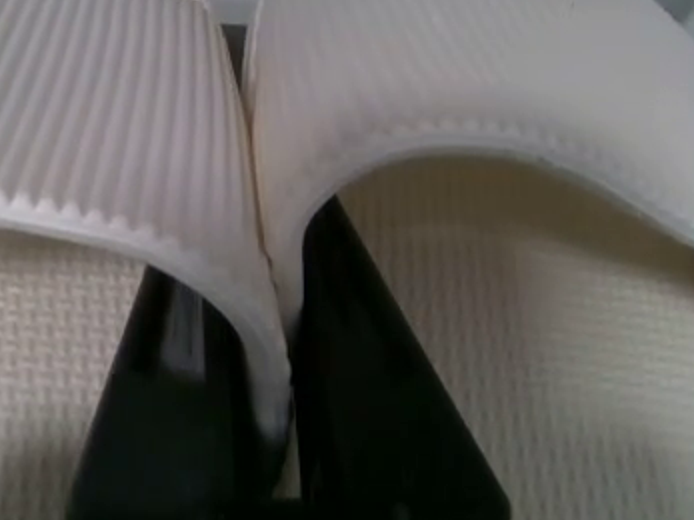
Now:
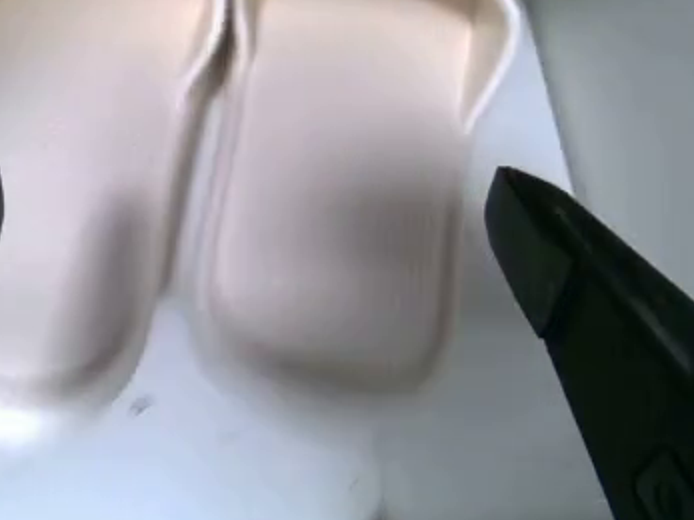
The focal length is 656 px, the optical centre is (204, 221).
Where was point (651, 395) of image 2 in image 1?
on the gripper
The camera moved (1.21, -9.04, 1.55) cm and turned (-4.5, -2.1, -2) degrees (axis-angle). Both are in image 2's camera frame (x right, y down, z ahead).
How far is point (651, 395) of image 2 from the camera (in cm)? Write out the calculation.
Same point in image 1: it moves with the camera, so can't triangulate
Estimated depth ~ 8.1 cm
